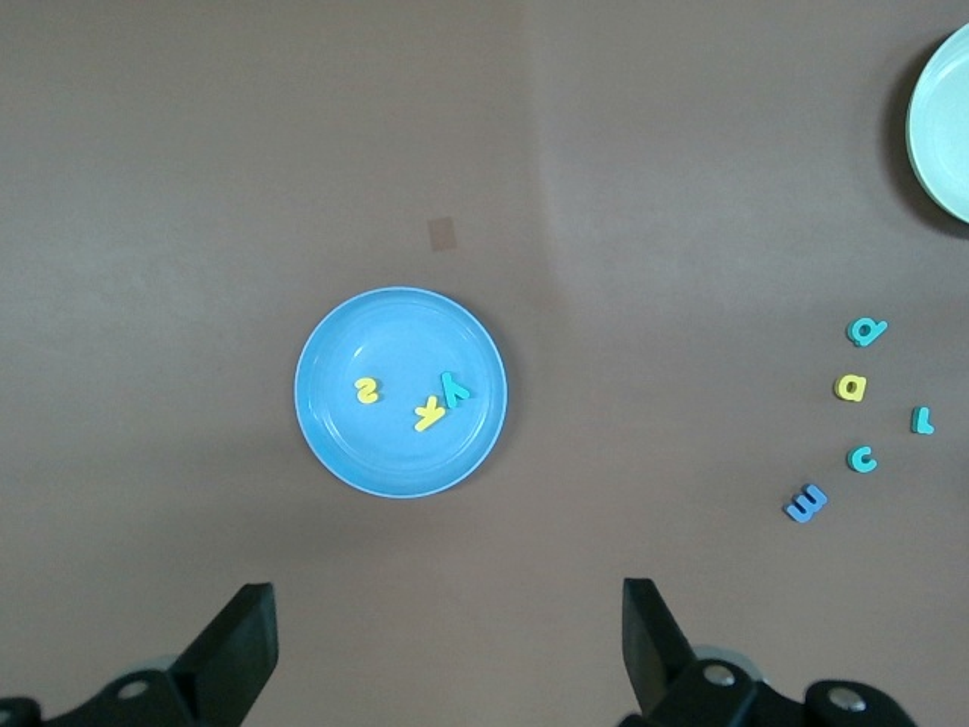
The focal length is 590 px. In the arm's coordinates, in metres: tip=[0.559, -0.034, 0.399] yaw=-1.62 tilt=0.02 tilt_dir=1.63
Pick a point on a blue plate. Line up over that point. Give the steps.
Blue plate: at (391, 349)
Going straight down, the gripper lands at: (486, 398)
Offset right in the image ≈ -0.089 m
Offset up in the image ≈ 0.048 m
Image right, in the arm's axes = (cos(yaw), sin(yaw)) = (cos(-1.62), sin(-1.62)) = (-0.049, -0.999)
Image up, in the arm's axes = (-sin(yaw), cos(yaw)) = (0.999, -0.049)
Move = offset right × image right + offset up × image up = -0.089 × (-0.049, -0.999) + 0.048 × (0.999, -0.049) = (0.052, 0.087) m
New position = tip + move = (0.559, -0.034) + (0.052, 0.087) = (0.611, 0.053) m
Length of the move = √(0.052² + 0.087²) = 0.101 m
Lined up before moving (within 0.02 m)? 0.101 ≥ 0.02, so no
